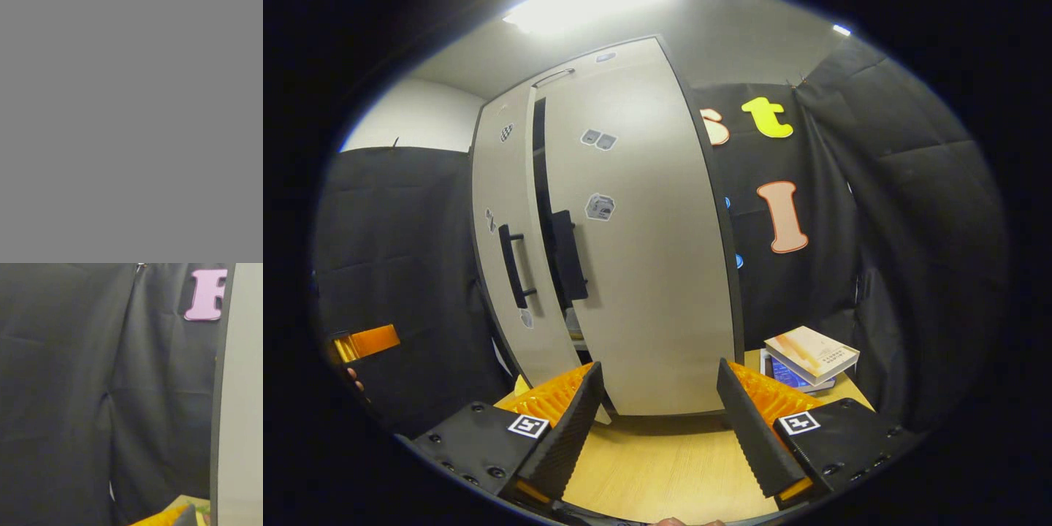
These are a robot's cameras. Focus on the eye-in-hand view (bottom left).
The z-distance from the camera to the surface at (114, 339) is 117.6 centimetres.
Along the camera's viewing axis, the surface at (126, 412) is 114.8 centimetres out.
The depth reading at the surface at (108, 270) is 107.9 centimetres.
